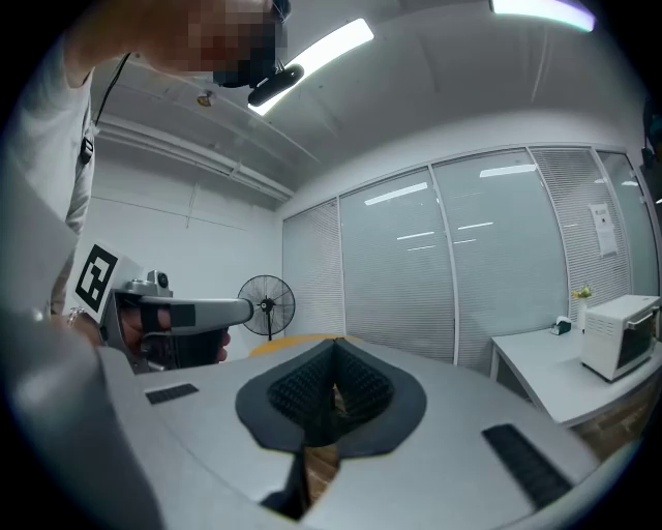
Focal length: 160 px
Q: is the camera less than 0.6 m away from pixel (460,252)
A: no
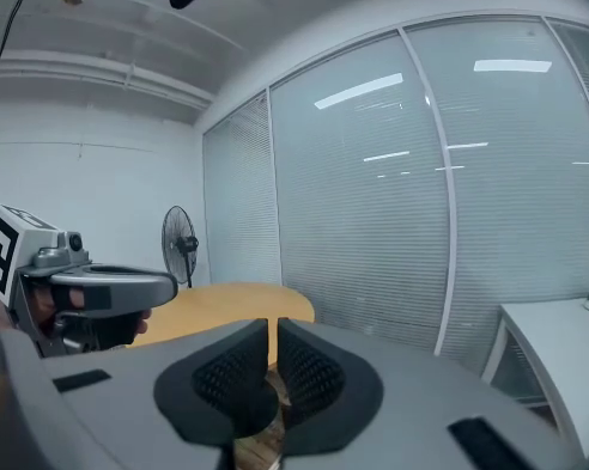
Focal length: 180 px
Q: is the camera less than 3 m away from pixel (271,235)
A: yes
